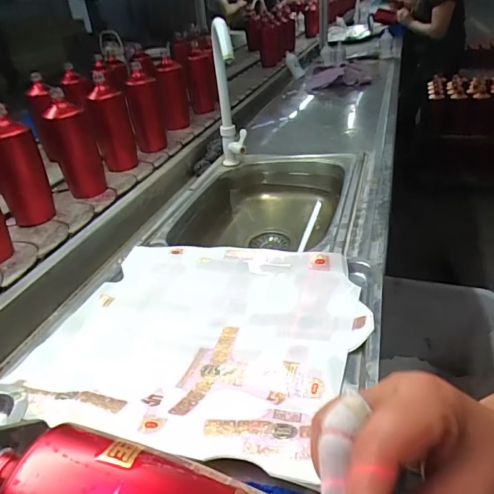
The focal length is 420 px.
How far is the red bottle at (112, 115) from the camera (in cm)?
96.1
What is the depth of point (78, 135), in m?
0.82
